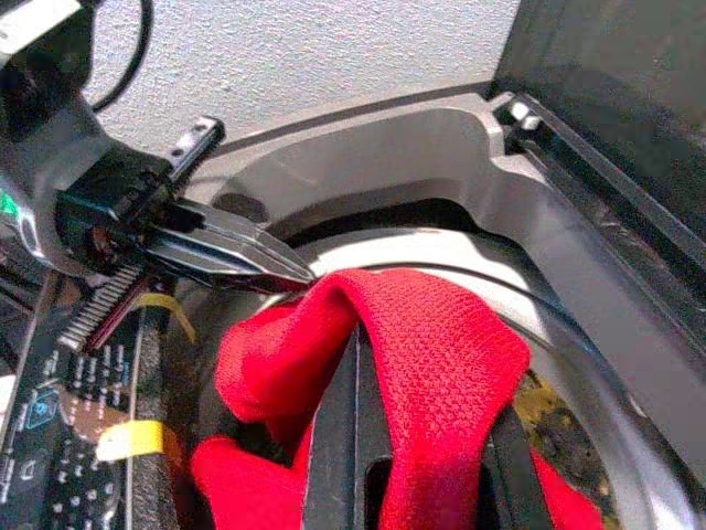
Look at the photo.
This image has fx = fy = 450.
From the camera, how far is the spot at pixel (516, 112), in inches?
~13.3 in
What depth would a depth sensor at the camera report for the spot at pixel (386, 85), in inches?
~20.1 in
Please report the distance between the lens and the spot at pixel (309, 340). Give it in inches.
~3.9 in
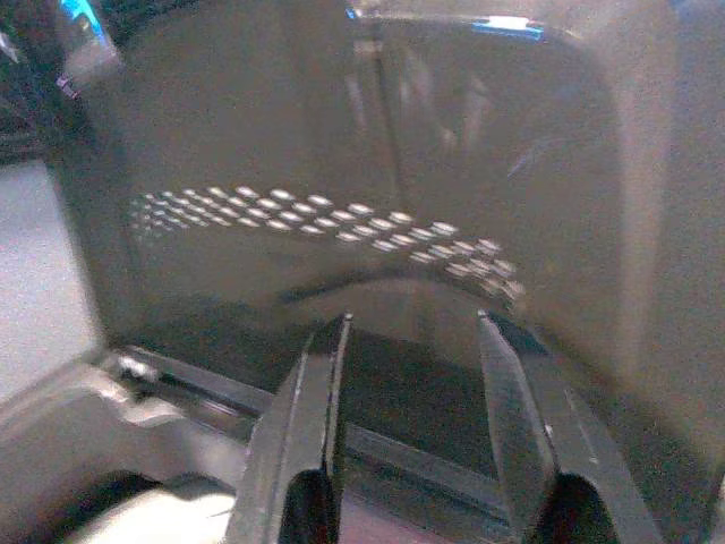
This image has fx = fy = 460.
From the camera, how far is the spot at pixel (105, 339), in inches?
~15.1 in
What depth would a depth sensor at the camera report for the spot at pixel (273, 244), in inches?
~10.0 in
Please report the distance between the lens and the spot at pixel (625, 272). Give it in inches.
~5.9 in
